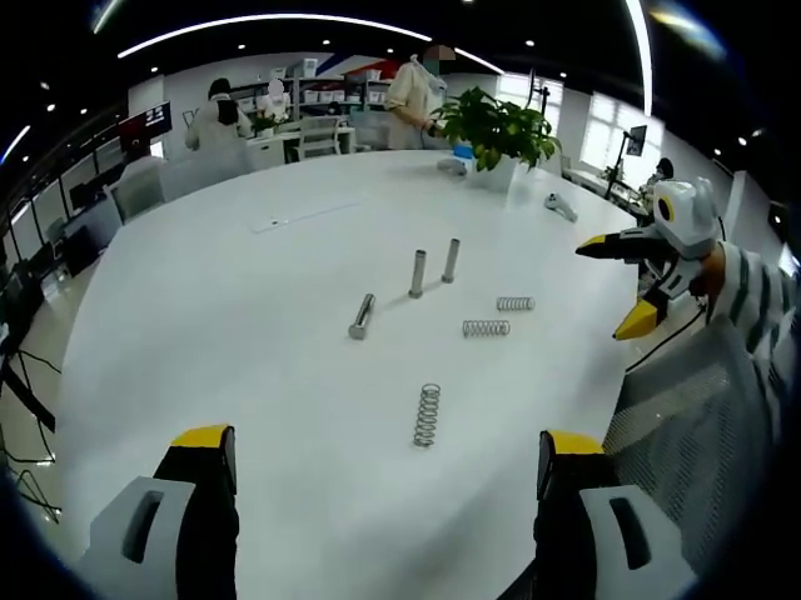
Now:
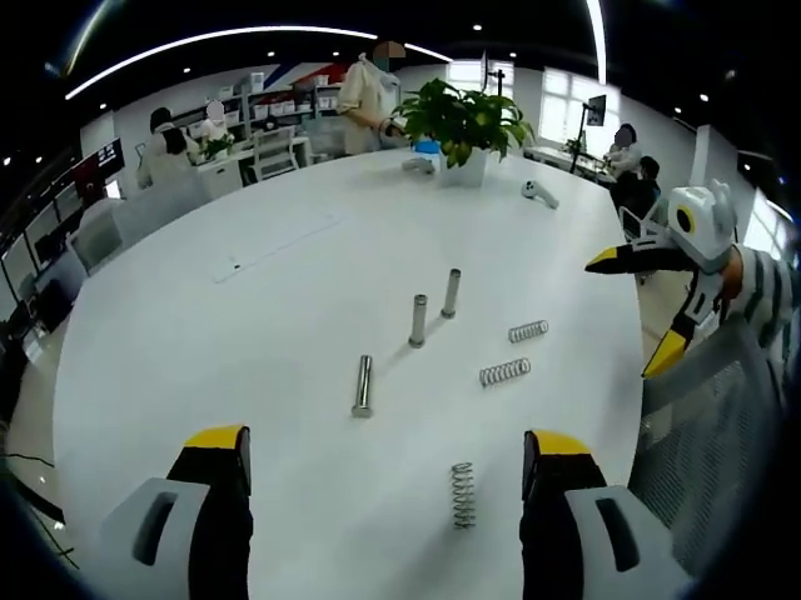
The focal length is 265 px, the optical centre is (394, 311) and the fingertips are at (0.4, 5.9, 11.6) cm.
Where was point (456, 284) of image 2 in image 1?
[455, 251]
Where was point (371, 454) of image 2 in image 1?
[357, 366]
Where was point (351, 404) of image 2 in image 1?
[349, 325]
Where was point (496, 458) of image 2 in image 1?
[464, 392]
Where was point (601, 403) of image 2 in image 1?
[575, 374]
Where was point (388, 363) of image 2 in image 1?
[386, 306]
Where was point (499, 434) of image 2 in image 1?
[473, 375]
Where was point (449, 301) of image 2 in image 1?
[449, 268]
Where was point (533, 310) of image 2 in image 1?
[525, 289]
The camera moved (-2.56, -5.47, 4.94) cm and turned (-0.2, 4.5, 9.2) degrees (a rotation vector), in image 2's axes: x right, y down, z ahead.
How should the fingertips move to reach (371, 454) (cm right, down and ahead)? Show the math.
Same point in image 1: (357, 366)
Lens distortion: too large to triangulate
Estimated depth ≈ 18.3 cm
Right of the camera ≈ -1.8 cm
Down from the camera ≈ 11.1 cm
Offset = (right, down, depth) − fingertips = (-1.8, 11.1, 18.3) − (0.4, 5.9, 11.6) = (-2.2, 5.2, 6.7) cm
Between the fingers? no
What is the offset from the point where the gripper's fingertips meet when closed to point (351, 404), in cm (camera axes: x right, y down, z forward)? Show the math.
Same point in image 1: (349, 325)
Lens distortion: small
Without the rotation = (349, 325) rotated by (0.2, -4.5, -9.2) degrees = (330, 333)
Disparity in y = 333 − 404 = -71 px
Pixels from centre = 333 − 311 = 22 px
Depth = (focal length × move down − pixels from centre × move ahead) ÷ disparity = (265 × (-5.47) − 22 × 4.94) ÷ (-71) = (-1449.55 − 108.68) ÷ (-71) = -1558.23 ÷ (-71) = 21.9 cm
Right of the camera ≈ -3.8 cm
Down from the camera ≈ 8.2 cm
Offset = (right, down, depth) − fingertips = (-3.8, 8.2, 21.9) − (0.4, 5.9, 11.6) = (-4.2, 2.3, 10.3) cm
Between the fingers? no
